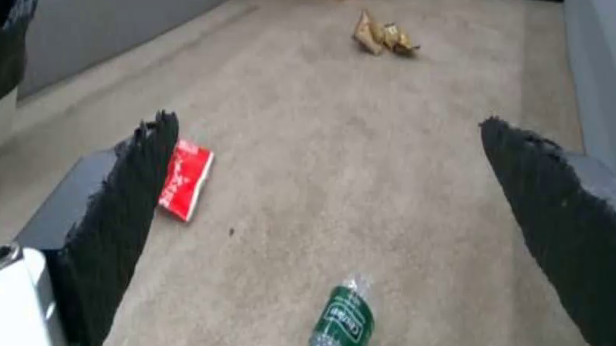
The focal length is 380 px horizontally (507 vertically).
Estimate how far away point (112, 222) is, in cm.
8.4
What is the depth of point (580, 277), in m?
0.09
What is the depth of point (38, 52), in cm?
98.4
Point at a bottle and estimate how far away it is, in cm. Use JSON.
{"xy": [343, 330], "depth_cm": 41.9}
